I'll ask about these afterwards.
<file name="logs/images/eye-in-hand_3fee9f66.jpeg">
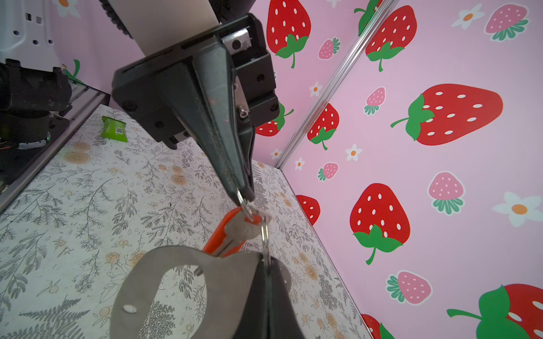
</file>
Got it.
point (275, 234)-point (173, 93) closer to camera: point (173, 93)
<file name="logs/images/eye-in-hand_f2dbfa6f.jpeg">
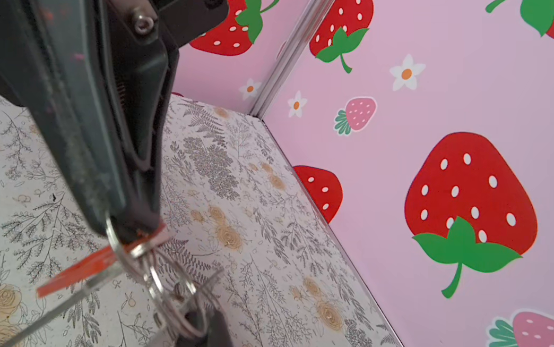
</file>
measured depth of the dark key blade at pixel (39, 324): 30.1 cm
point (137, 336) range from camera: 36.1 cm
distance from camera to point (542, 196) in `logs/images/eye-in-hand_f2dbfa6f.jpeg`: 53.6 cm
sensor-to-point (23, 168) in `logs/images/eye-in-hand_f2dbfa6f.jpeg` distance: 40.4 cm
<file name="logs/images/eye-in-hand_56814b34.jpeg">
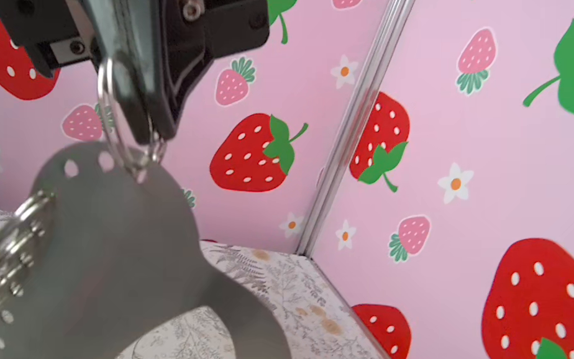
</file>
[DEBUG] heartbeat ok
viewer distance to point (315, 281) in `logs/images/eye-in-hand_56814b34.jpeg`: 85.5 cm
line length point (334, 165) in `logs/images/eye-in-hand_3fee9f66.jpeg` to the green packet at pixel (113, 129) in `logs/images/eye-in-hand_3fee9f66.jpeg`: 71.9 cm
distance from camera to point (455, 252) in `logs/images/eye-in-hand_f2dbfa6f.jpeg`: 60.2 cm
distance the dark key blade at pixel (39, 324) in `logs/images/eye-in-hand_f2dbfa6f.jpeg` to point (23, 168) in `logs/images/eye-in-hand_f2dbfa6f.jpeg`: 19.9 cm
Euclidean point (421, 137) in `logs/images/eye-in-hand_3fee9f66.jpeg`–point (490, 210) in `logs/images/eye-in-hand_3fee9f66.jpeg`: 21.8 cm
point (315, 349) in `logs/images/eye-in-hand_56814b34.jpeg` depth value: 64.4 cm
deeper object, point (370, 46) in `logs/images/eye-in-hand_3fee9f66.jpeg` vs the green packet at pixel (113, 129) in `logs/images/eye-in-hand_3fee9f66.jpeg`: point (370, 46) in `logs/images/eye-in-hand_3fee9f66.jpeg`
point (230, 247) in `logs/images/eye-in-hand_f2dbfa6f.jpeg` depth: 52.9 cm
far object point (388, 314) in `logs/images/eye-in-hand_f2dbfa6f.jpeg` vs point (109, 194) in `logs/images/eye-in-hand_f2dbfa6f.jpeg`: point (388, 314) in `logs/images/eye-in-hand_f2dbfa6f.jpeg`
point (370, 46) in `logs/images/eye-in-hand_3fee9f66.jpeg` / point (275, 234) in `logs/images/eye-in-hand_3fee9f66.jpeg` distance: 76.9 cm
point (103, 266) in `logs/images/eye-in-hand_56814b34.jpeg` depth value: 9.5 cm
